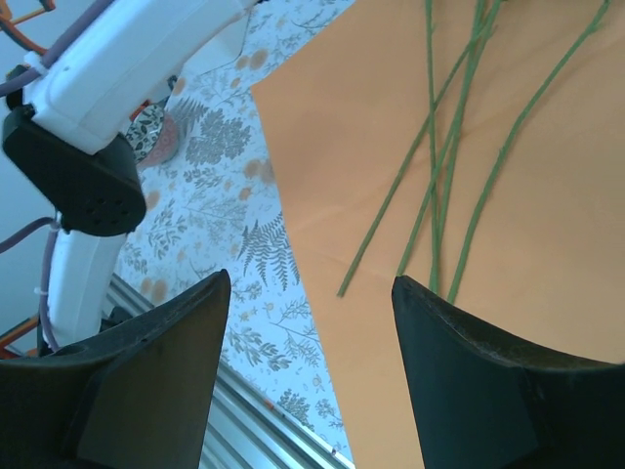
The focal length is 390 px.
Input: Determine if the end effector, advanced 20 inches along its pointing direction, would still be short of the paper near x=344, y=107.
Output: no
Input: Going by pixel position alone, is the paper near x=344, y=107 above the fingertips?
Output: yes
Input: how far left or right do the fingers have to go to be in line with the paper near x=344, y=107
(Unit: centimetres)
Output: 3.7 right
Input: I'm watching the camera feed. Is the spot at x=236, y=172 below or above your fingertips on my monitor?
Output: above
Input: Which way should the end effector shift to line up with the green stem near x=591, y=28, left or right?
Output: right
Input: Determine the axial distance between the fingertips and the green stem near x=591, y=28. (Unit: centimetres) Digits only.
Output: 27.9
